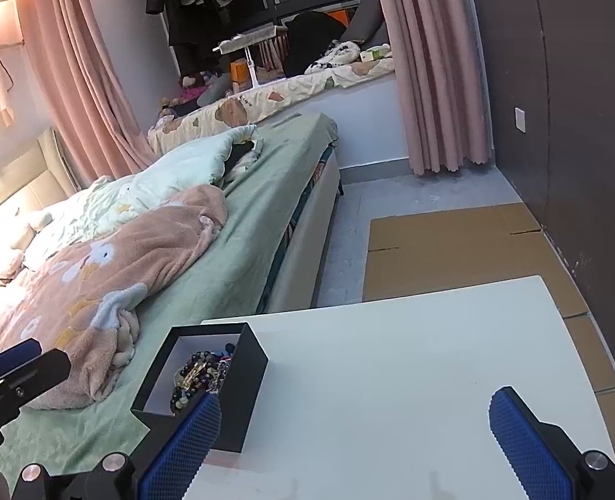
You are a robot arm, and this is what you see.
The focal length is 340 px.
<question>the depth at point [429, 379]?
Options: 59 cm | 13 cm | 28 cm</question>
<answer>28 cm</answer>
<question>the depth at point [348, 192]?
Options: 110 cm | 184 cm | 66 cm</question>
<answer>184 cm</answer>
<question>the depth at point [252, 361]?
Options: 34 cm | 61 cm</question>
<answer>34 cm</answer>
